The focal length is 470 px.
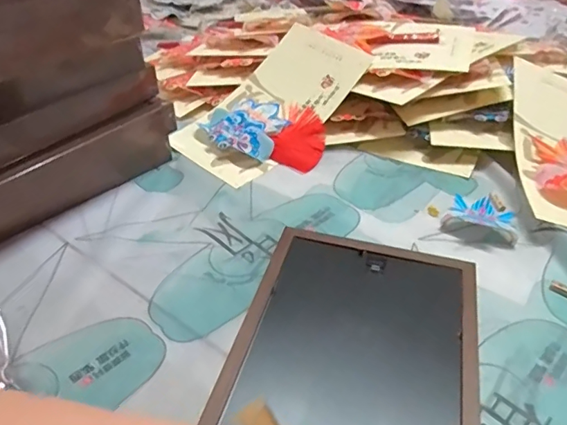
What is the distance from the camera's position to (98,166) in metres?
0.615

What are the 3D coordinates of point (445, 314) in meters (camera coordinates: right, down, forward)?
(0.146, 0.092, 0.424)

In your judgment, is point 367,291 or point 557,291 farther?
point 557,291

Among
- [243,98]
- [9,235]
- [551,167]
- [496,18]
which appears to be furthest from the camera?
[496,18]

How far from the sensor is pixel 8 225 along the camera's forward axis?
1.823 ft

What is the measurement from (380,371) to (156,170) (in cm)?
44.7

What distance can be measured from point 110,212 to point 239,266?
202mm

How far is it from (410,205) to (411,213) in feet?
0.052

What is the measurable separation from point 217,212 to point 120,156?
15.4 centimetres

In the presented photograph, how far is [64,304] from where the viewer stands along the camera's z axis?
1.629ft

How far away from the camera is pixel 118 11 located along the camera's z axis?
586 mm

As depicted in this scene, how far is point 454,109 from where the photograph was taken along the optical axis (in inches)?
28.70

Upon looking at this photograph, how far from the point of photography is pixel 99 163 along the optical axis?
613 mm

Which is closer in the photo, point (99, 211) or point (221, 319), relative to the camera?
point (221, 319)

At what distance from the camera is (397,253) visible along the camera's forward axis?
1.612 ft

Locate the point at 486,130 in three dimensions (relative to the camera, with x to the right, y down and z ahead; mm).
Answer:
(314, -127, 727)

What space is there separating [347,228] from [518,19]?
3.235 ft

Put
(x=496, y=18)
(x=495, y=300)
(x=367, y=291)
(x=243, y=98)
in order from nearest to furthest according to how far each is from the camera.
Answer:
1. (x=367, y=291)
2. (x=495, y=300)
3. (x=243, y=98)
4. (x=496, y=18)

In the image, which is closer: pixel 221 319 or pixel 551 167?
pixel 221 319

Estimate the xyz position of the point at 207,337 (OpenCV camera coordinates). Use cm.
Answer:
(-7.4, 12.1, 45.9)

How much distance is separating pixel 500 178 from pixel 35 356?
0.618 m

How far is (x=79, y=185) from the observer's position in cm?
60.7

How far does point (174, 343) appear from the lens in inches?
17.92
